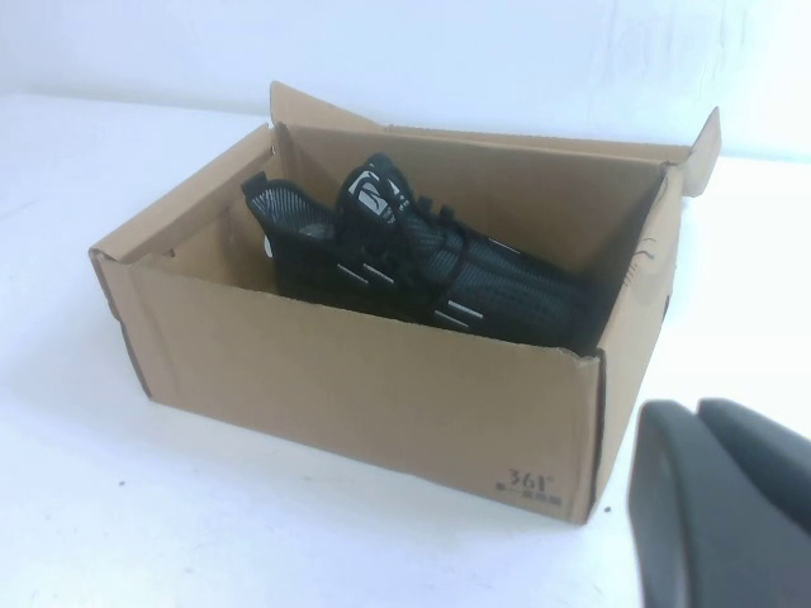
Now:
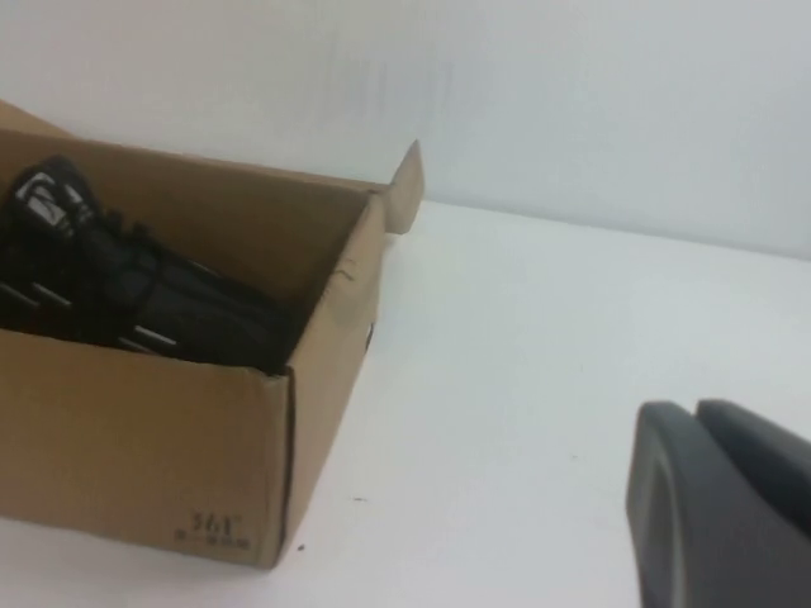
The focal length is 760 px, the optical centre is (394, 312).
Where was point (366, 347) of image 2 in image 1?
[662, 315]
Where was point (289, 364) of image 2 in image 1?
[600, 346]
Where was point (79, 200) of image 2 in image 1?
[397, 192]
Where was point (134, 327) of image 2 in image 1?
[447, 301]
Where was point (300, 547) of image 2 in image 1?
[607, 509]
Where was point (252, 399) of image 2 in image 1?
[567, 377]
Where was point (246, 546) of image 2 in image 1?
[558, 503]
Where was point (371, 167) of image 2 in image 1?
[659, 121]
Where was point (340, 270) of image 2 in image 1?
[641, 250]
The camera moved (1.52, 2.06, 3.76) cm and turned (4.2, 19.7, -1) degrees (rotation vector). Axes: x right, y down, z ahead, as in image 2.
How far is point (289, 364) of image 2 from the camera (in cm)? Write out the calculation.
In image 1: (600, 346)
Lens distortion: small
Without the rotation = (600, 346) rotated by (-4.2, -19.7, 1) degrees = (333, 402)
Disparity in x = 333 - 289 = 44 px
Pixels from centre = 333 - 394 = -61 px
Depth = (focal length * move right - pixels from centre * move ahead) / disparity = (760 * 1.52 - (-61) * 3.76) / 44 = (1155.2 - (-229.36)) / 44 = 1384.56 / 44 = 31.5 cm
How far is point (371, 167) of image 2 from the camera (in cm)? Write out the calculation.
In image 1: (659, 121)
Lens distortion: small
Without the rotation = (659, 121) rotated by (-4.2, -19.7, 1) degrees = (388, 191)
Disparity in y = 191 - 167 = 24 px
Pixels from centre = 191 - 312 = -121 px
Depth = (focal length * move down - pixels from centre * move ahead) / disparity = (760 * 2.06 - (-121) * 3.76) / 24 = (1565.6 - (-454.96)) / 24 = 2020.56 / 24 = 84.2 cm
